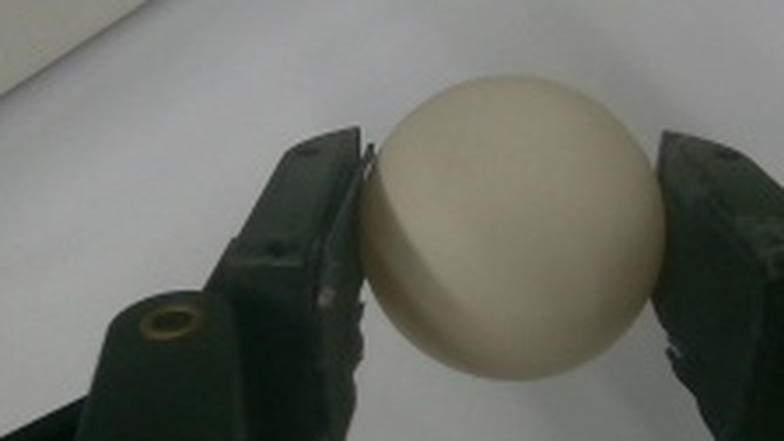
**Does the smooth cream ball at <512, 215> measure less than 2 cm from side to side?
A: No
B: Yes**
A

